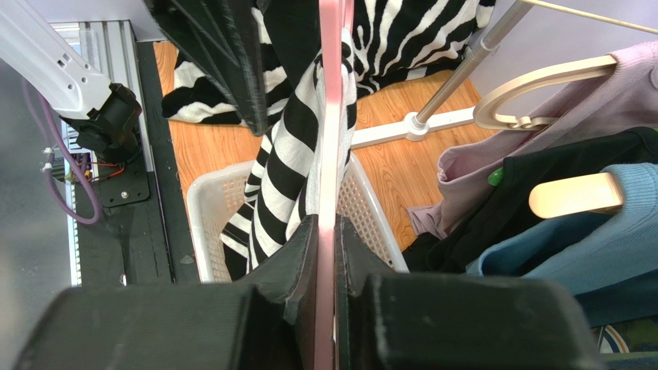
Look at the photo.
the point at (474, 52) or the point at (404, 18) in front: The point at (474, 52).
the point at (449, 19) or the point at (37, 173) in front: The point at (37, 173).
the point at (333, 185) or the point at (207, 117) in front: The point at (333, 185).
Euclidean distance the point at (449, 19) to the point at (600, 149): 0.520 meters.
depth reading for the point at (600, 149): 0.248 meters.
